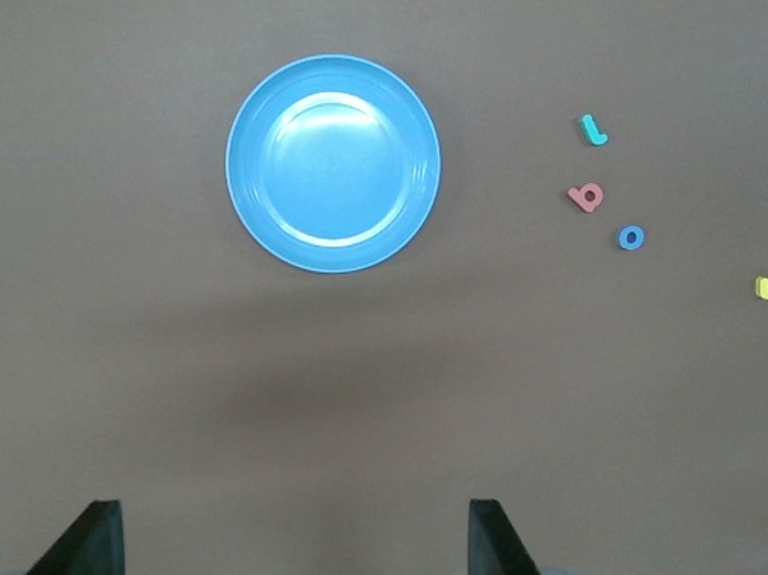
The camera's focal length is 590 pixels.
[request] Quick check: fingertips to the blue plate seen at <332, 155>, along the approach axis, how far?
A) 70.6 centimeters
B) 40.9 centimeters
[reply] B) 40.9 centimeters
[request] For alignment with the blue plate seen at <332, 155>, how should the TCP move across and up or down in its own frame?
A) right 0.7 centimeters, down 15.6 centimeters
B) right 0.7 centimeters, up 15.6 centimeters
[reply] B) right 0.7 centimeters, up 15.6 centimeters
